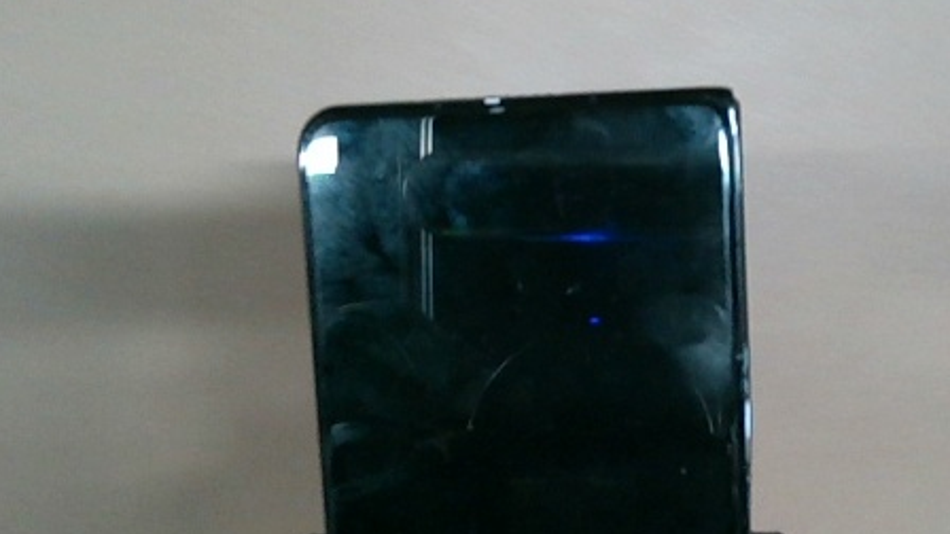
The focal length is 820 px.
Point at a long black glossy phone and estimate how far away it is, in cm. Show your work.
Position in the image: (524, 257)
Edge pixels: (321, 434), (747, 416)
Apparent size = sqrt((747 - 321)^2 + (434 - 416)^2) = 426 px
Physical size: about 7.1 cm
Distance = focal length * physical size / apparent size = 820 * 7.1 / 426 = 13.7 cm
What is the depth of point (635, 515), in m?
0.136
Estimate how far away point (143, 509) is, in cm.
22.0
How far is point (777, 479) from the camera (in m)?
0.262
